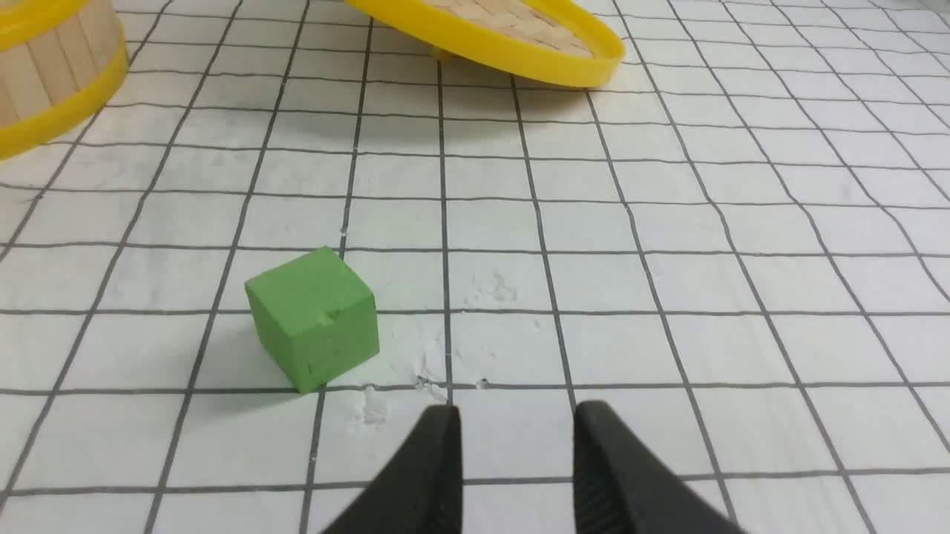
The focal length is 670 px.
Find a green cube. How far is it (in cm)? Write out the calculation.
Location: (312, 318)
Opposite edges: (283, 263), (349, 370)
Size in the image = √((349 - 283)² + (370 - 263)²) = 126 px
Physical size ≈ 4.4 cm
Distance from the camera = focal length × physical size / size in the image = 670 × 4.4 / 126 = 23.4 cm
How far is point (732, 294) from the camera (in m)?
0.289
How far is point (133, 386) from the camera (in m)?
0.236
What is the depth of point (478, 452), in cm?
22.6
